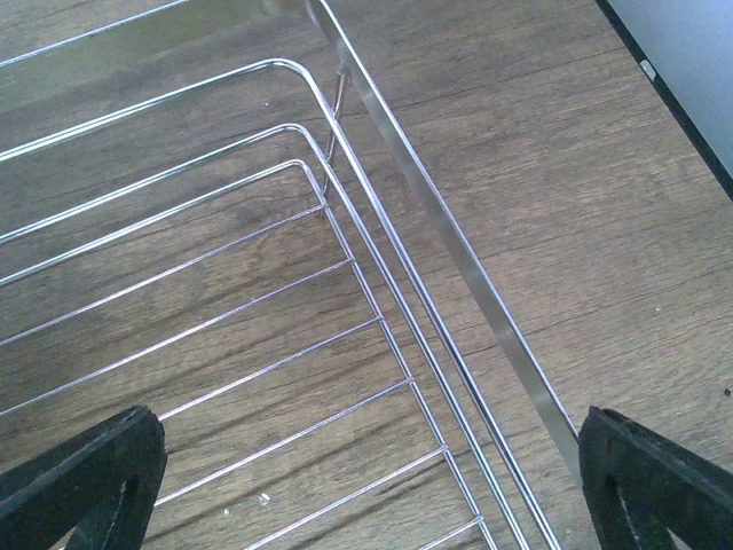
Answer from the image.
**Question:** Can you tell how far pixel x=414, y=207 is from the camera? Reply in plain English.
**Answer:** The camera is 24.1 centimetres from pixel x=414, y=207.

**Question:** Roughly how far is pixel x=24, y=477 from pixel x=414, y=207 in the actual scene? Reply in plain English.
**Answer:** Estimated: 20.3 centimetres.

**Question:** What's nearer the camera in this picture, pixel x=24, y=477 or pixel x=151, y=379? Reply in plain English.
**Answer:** That's pixel x=24, y=477.

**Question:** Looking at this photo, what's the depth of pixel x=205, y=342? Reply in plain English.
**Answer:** Roughly 22.0 centimetres from the viewpoint.

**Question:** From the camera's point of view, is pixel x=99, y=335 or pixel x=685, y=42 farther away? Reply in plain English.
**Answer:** The farther one is pixel x=685, y=42.

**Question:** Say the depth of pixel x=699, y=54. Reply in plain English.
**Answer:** It's about 29.4 centimetres away.

